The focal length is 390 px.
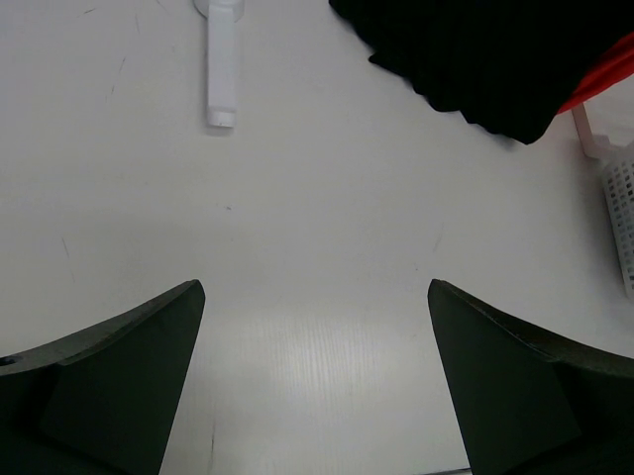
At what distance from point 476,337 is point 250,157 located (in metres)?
0.35

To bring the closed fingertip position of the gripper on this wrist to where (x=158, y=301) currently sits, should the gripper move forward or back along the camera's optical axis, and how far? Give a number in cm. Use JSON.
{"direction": "back", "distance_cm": 3.1}

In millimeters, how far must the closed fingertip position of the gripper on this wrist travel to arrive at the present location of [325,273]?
253

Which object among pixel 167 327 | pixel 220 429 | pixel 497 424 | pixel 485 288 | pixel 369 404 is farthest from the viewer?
pixel 485 288

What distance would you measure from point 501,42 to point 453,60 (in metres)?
0.06

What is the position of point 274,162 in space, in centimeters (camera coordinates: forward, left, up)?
(42.4, 4.8, 8.8)

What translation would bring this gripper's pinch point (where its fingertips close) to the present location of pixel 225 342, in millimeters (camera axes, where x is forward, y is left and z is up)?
(209, 85, -74)

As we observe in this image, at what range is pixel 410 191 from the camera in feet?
1.50

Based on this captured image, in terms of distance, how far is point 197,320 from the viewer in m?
0.15

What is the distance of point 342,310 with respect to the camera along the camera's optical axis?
39.5 cm

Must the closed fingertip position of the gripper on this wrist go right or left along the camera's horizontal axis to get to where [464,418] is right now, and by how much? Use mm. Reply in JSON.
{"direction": "right", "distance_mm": 46}

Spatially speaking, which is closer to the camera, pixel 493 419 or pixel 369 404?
pixel 493 419

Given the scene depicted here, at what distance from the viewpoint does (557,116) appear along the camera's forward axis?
557 millimetres

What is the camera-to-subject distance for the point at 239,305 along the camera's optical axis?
371mm

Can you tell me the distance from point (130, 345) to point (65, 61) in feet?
1.41

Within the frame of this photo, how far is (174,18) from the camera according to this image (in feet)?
1.46

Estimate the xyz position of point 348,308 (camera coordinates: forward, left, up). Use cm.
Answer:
(39.7, -3.0, -6.6)

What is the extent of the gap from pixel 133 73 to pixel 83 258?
8.12 inches

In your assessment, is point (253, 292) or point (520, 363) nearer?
point (520, 363)

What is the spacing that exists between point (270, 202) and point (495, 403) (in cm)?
33.8

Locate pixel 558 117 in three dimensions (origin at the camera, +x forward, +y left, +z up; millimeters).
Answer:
(557, -347, 183)

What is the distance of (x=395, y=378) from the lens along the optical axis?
1.274ft

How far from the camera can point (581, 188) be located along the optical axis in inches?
20.80

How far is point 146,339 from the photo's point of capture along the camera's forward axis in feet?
0.34

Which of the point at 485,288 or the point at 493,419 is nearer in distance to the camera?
the point at 493,419

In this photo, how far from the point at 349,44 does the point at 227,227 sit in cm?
29.7

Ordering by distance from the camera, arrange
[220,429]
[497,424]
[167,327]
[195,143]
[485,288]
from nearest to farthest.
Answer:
[497,424], [167,327], [220,429], [195,143], [485,288]
